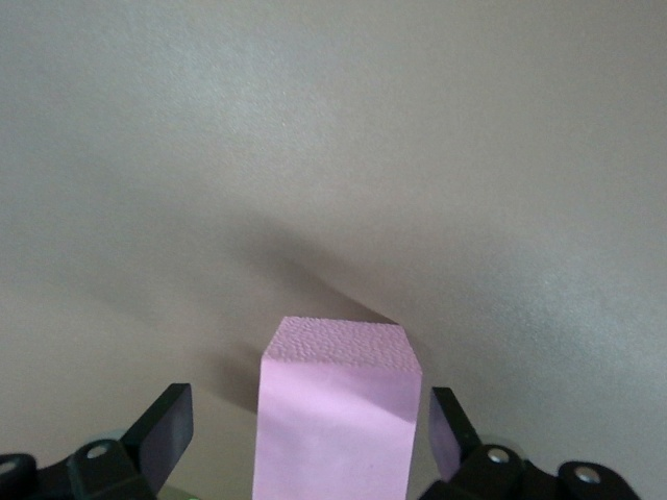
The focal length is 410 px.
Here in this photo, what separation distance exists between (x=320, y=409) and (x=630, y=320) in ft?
0.56

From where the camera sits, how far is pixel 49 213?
0.672 feet

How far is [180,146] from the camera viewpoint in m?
0.20

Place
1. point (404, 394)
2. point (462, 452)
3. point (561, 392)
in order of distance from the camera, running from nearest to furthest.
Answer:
point (462, 452)
point (404, 394)
point (561, 392)

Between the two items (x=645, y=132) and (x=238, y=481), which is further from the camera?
(x=238, y=481)

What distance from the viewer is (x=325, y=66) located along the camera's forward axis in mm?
191

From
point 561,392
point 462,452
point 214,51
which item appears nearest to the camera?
point 462,452

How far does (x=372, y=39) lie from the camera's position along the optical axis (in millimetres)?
189

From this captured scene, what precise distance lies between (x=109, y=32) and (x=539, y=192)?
221mm

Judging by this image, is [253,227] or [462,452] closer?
[462,452]

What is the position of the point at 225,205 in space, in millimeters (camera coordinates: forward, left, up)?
(203, 56, 24)

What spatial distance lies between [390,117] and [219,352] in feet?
0.49

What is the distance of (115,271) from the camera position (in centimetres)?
20.9

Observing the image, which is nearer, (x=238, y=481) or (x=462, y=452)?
(x=462, y=452)

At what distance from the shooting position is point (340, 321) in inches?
8.16

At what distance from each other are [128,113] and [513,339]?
0.23 meters

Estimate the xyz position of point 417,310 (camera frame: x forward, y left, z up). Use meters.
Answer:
(0.210, -0.042, -0.029)

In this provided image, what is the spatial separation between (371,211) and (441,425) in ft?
0.35

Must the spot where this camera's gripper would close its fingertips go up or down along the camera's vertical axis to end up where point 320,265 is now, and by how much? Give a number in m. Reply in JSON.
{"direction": "up", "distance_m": 0.057}

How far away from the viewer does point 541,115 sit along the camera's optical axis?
0.633 feet

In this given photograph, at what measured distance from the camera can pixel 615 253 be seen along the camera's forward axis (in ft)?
0.67

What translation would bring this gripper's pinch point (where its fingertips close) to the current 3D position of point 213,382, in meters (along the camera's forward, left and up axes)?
(0.054, 0.057, -0.007)

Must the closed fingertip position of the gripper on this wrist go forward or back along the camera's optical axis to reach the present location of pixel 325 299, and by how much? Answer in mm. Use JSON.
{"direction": "forward", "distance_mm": 46}

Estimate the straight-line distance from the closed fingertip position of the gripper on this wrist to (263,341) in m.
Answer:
0.06

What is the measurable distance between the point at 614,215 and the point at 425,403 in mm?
137

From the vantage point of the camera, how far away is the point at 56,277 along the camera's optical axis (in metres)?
0.21

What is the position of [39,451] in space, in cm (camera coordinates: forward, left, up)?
(22.7, 16.9, -11.2)
